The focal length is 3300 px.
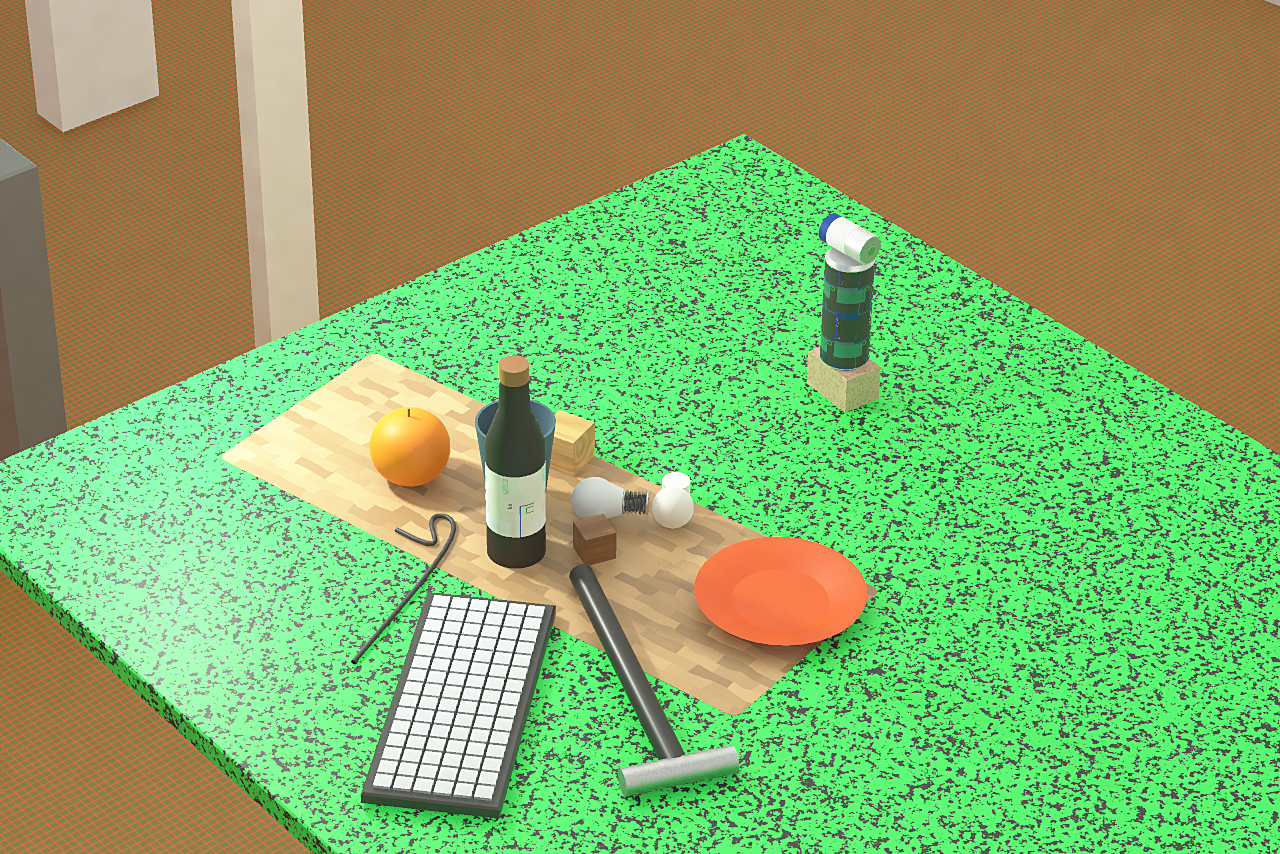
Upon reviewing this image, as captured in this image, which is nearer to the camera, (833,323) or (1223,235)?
(833,323)

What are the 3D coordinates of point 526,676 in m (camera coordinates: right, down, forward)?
(-0.109, 0.240, 3.175)

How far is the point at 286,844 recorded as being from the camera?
432.6 cm

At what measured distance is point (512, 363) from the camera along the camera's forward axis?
10.565 feet

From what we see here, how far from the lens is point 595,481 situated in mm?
3372

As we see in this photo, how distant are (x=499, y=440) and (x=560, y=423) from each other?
0.22 meters

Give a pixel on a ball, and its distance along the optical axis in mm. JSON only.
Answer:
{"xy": [672, 507], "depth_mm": 3360}

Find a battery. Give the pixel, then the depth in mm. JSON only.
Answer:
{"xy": [849, 238], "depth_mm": 3459}

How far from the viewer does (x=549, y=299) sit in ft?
12.23

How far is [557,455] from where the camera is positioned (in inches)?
135.93

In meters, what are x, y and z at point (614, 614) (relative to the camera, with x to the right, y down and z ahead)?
(-0.025, 0.184, 3.243)

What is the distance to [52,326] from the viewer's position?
15.303 feet

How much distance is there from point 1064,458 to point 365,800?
0.89m

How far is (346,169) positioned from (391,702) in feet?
8.70

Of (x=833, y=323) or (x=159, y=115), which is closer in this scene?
(x=833, y=323)

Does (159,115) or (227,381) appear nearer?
(227,381)

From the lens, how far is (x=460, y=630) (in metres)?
3.23

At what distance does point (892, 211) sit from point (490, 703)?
259.7 centimetres

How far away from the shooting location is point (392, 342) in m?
3.65
